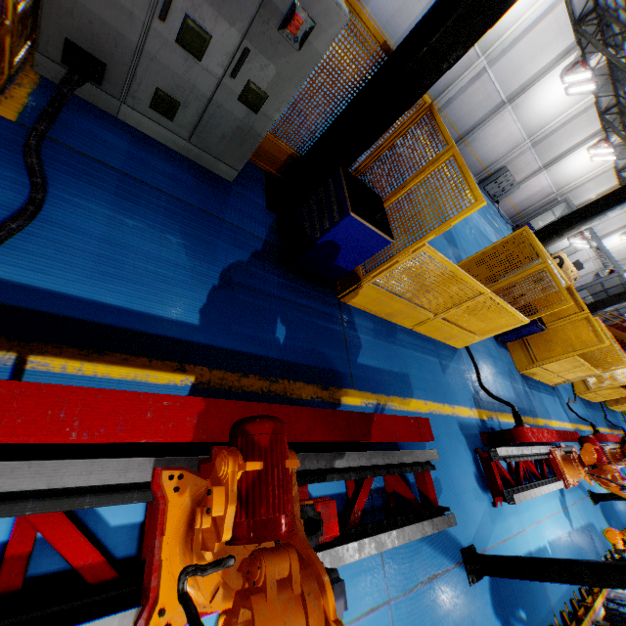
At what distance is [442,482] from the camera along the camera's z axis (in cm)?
451

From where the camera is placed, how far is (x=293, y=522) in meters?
1.56

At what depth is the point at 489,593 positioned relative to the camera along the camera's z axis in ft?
13.6

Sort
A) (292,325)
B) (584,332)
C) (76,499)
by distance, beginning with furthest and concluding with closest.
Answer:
(584,332) > (292,325) > (76,499)

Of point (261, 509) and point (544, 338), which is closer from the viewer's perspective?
point (261, 509)

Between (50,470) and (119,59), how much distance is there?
11.5 feet

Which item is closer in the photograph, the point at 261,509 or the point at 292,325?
the point at 261,509

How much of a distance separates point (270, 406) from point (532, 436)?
20.2ft

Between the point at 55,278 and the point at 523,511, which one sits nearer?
the point at 55,278

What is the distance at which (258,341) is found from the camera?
3.37 m

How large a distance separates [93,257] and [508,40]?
960 inches

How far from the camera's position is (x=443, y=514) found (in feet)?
11.8

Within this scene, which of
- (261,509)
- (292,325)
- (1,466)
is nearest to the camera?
(261,509)

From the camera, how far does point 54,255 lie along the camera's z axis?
240 cm

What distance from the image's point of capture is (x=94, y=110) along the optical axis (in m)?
3.24

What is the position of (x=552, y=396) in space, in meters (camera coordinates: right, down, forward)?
(8.59, 3.00, 11.24)

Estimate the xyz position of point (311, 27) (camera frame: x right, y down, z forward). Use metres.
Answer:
(-0.01, -2.61, 2.87)

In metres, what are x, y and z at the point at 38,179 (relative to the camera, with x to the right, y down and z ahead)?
(-2.19, -1.06, 2.50)

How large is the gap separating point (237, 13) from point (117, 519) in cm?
406

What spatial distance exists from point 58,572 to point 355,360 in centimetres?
341

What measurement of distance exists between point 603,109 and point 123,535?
1299 inches

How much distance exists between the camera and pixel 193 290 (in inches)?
122

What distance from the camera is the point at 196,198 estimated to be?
12.1 feet
